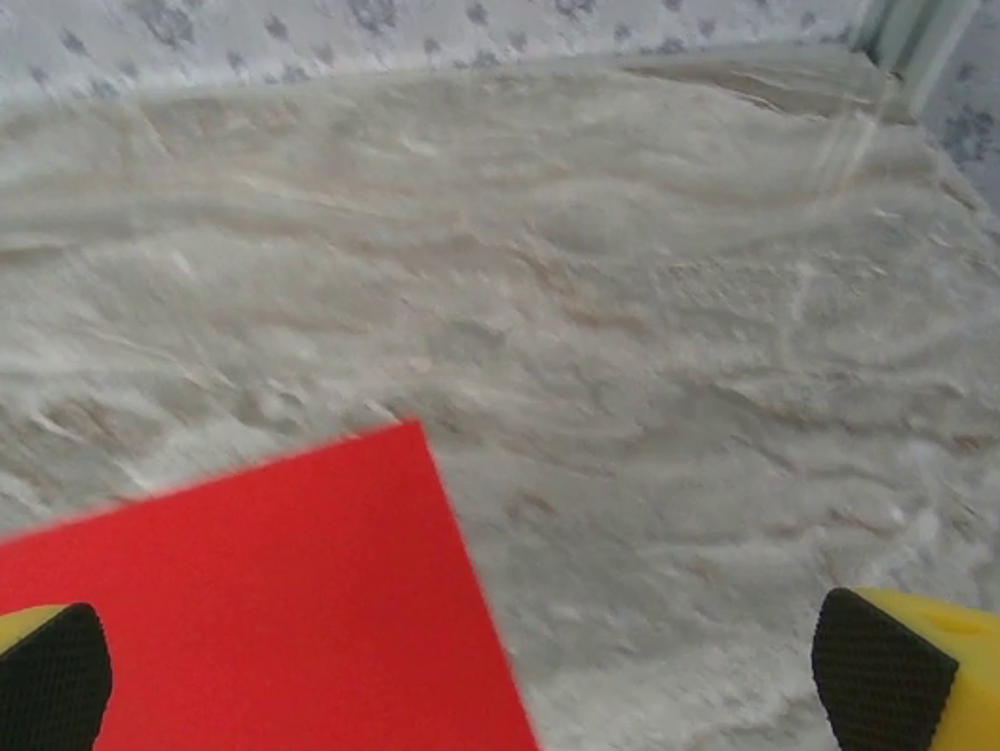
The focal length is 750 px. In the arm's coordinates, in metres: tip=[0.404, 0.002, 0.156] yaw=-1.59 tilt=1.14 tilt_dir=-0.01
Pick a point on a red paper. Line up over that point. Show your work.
Red paper: pixel (219, 635)
Where the gripper would land: below the picture
Gap right in the picture ≈ -0.079 m
Gap up in the picture ≈ 0.048 m
Picture right, in the arm's axes = (cos(yaw), sin(yaw)) = (cos(-1.59), sin(-1.59)) = (-0.019, -1.000)
Picture up, in the arm's axes = (-sin(yaw), cos(yaw)) = (1.000, -0.019)
Move = gap right × picture right + gap up × picture up = -0.079 × (-0.019, -1.000) + 0.048 × (1.000, -0.019) = (0.050, 0.078) m
Goal = tip + move = (0.404, 0.002) + (0.050, 0.078) = (0.454, 0.080) m
Length of the move = √(0.050² + 0.078²) = 0.093 m
Lined up before moving (within 0.02 m)? 0.093 ≥ 0.02, so no
